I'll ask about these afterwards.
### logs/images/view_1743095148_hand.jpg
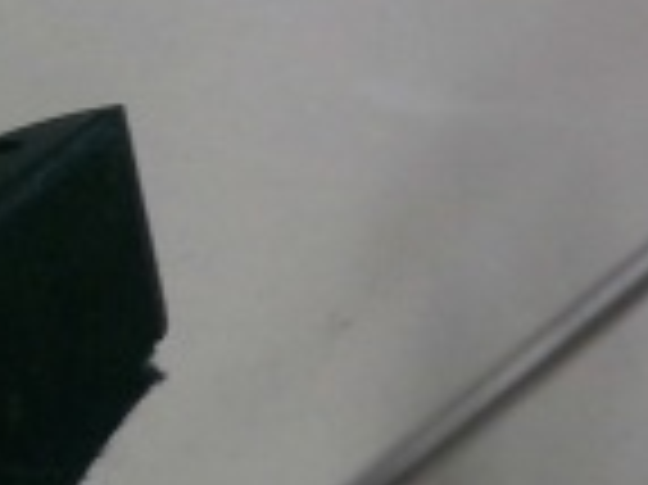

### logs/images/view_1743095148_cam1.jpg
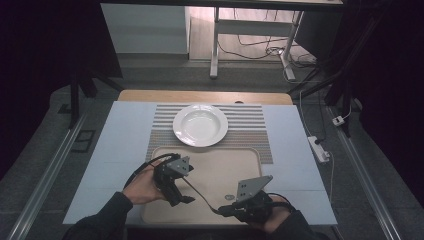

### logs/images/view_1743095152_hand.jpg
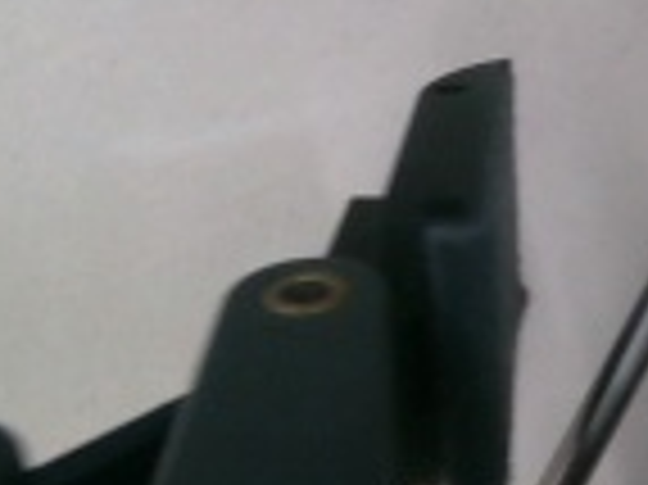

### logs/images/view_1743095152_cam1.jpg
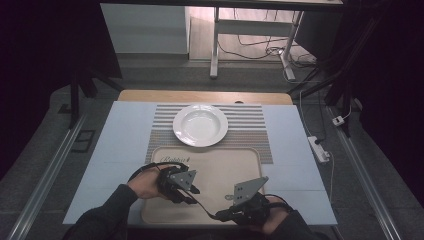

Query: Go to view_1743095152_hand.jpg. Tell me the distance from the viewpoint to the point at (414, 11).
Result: 6.5 inches.
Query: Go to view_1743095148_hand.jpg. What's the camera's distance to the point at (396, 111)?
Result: 7.1 inches.
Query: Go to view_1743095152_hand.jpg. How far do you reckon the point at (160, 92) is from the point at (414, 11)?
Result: 1.7 inches.
